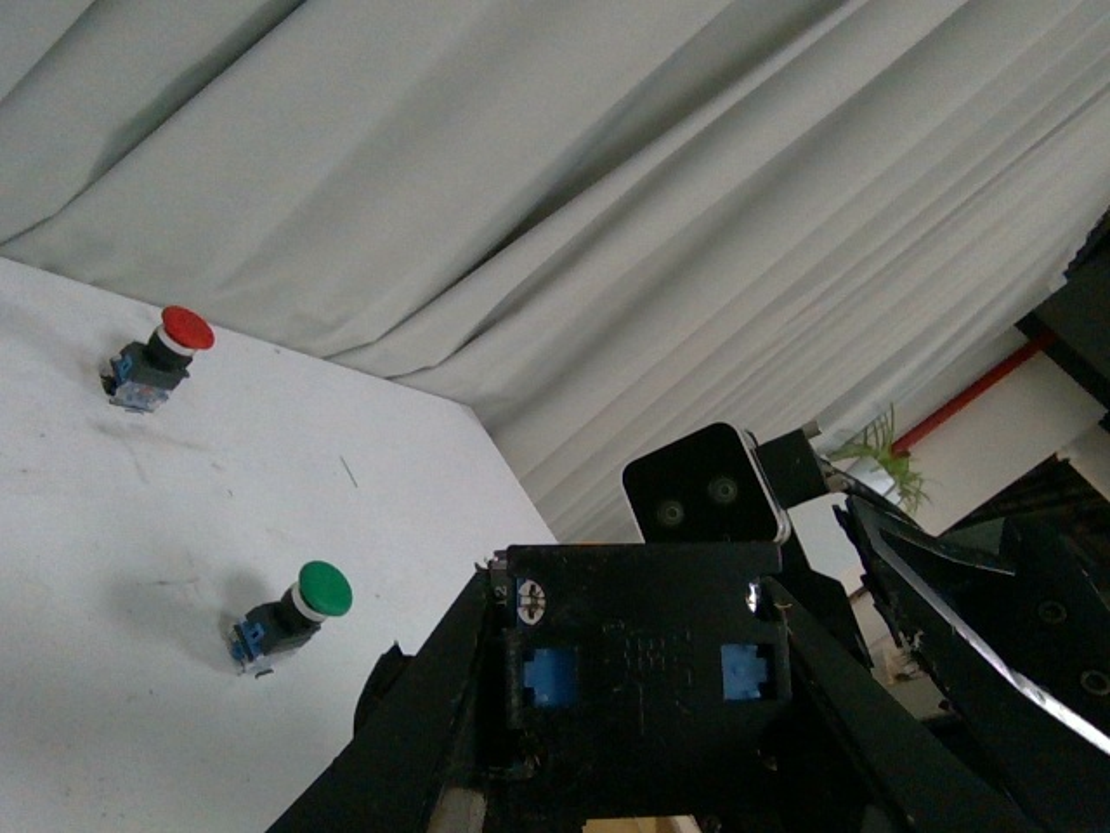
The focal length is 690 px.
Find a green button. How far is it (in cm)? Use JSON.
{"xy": [325, 589], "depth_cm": 41.6}
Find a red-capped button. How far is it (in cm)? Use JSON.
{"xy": [186, 328], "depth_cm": 47.4}
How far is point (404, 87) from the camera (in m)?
0.51
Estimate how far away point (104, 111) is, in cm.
42.0
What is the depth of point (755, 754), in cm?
7.7
